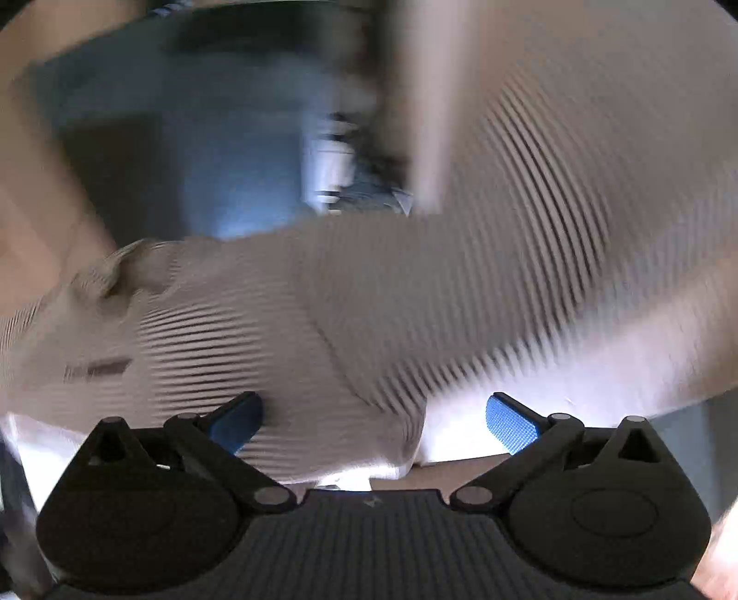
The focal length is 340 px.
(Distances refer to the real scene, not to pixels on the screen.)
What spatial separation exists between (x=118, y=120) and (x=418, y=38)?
35.9 centimetres

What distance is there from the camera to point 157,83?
10.35 inches

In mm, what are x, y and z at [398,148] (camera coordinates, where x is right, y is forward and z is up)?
(27, 337, 172)

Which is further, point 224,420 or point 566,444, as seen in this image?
point 224,420

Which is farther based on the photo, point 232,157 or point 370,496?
point 232,157

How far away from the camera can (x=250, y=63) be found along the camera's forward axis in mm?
269

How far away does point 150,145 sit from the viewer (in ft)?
1.118

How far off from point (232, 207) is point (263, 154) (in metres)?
0.119

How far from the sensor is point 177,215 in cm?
47.5

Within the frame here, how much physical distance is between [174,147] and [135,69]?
0.127 metres

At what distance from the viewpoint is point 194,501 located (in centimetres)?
4.9

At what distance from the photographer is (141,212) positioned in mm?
456

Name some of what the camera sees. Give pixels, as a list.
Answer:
- shirt [323, 323]

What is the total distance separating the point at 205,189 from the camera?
1.414 ft

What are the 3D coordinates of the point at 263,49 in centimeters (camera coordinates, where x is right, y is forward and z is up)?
(-10.9, 25.9, 26.0)

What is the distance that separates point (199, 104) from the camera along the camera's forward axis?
30.0 centimetres

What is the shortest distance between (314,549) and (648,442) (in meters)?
0.081

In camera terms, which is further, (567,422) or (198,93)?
(198,93)
